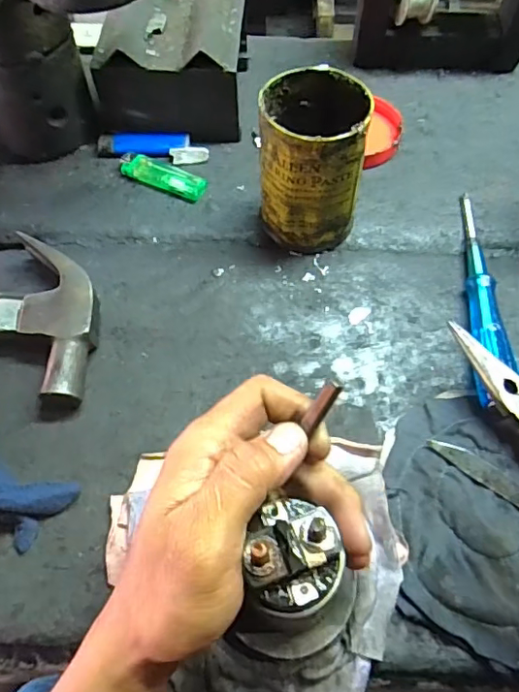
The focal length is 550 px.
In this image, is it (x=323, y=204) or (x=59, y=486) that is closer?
(x=59, y=486)

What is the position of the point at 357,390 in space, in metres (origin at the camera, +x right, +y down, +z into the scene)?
(0.068, 0.030, 0.379)

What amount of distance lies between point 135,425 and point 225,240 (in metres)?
0.16

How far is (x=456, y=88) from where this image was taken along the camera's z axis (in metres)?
0.54

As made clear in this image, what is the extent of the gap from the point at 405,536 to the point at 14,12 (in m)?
0.44

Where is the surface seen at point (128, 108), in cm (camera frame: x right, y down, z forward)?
(-11.5, -21.1, 47.8)

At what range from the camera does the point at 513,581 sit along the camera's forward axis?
305mm

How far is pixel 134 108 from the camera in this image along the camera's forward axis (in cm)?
47.7

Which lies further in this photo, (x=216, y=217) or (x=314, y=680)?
(x=216, y=217)

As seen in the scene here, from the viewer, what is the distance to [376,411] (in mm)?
371

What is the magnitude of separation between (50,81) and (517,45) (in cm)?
44.0

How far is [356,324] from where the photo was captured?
402 millimetres

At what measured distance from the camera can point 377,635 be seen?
295 millimetres

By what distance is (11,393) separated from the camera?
0.39 meters

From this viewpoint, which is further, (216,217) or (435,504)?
(216,217)

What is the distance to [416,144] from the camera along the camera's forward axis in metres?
0.49

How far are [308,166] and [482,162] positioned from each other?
220 mm

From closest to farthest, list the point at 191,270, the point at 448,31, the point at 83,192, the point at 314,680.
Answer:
1. the point at 314,680
2. the point at 191,270
3. the point at 83,192
4. the point at 448,31

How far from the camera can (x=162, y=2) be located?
1.580 feet

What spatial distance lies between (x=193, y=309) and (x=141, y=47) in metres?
0.23

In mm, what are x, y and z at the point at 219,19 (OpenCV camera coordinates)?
(-34, -278, 453)

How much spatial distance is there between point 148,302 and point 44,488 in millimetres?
150

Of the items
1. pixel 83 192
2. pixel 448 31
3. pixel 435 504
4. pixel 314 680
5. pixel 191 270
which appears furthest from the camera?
pixel 448 31
